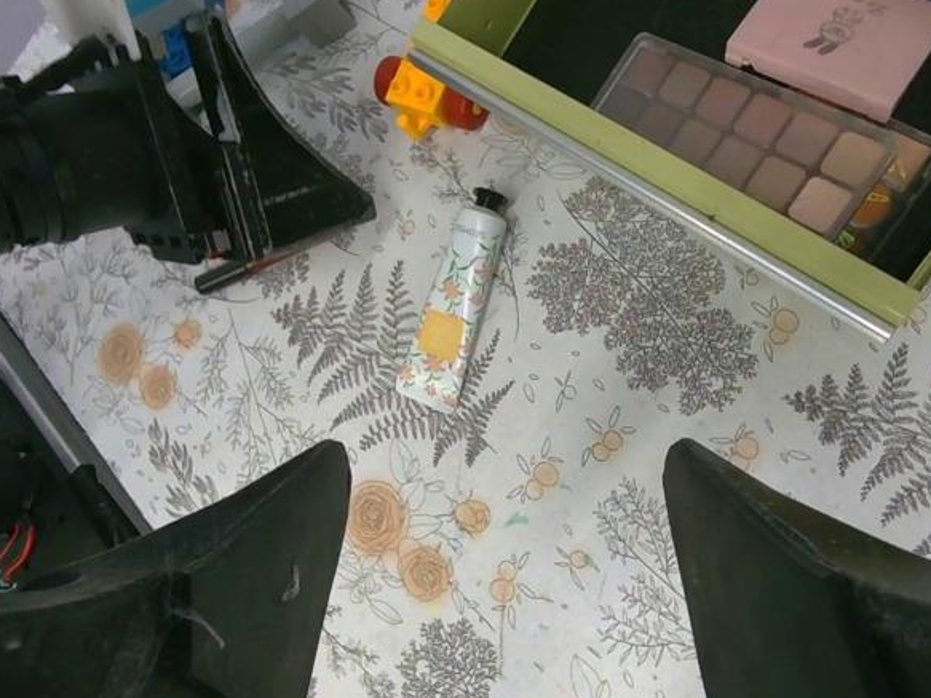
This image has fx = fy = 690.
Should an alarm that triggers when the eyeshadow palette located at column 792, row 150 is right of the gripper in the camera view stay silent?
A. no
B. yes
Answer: A
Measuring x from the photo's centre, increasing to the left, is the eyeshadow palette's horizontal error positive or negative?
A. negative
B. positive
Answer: A
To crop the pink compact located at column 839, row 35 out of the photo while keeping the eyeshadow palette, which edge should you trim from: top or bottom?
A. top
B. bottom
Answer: A
